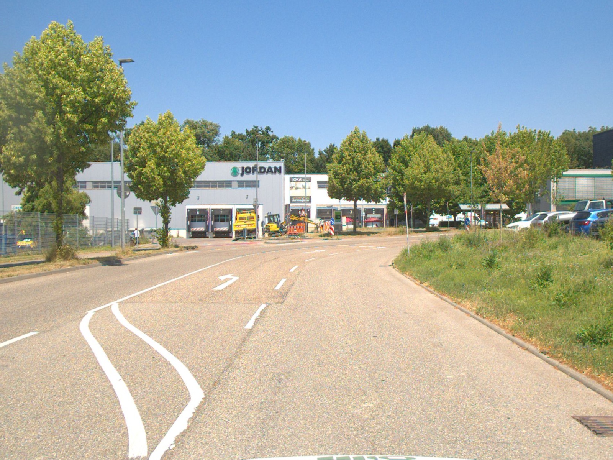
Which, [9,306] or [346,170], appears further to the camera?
[346,170]

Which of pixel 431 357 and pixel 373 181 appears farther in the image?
pixel 373 181

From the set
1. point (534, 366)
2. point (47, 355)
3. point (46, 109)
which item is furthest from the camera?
point (46, 109)

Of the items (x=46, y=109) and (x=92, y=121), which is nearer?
(x=46, y=109)

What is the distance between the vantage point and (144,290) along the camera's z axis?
14.5 m

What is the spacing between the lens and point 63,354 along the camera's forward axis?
7.52 meters

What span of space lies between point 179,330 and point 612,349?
5764 mm

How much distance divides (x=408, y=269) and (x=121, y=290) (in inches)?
378

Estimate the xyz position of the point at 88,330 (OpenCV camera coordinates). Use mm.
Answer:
(-3140, 1383, 9088)

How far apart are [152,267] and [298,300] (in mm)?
10701

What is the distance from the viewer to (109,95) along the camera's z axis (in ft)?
67.0

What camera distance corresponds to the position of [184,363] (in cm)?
694

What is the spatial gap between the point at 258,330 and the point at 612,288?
6452 mm

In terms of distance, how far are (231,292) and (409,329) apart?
5.93 metres

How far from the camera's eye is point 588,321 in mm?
8307

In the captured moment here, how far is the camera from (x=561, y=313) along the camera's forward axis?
941cm

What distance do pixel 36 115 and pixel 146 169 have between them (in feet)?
48.9

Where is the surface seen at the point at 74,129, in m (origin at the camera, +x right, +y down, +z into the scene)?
(-7.74, -3.21, 21.04)

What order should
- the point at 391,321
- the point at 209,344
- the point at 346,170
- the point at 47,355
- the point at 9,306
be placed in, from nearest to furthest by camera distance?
the point at 47,355, the point at 209,344, the point at 391,321, the point at 9,306, the point at 346,170

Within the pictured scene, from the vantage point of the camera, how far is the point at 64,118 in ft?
64.0

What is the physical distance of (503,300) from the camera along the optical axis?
11145 millimetres

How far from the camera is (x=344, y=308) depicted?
38.0 ft

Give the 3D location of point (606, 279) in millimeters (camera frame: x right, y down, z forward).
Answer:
(5570, 872, 11272)
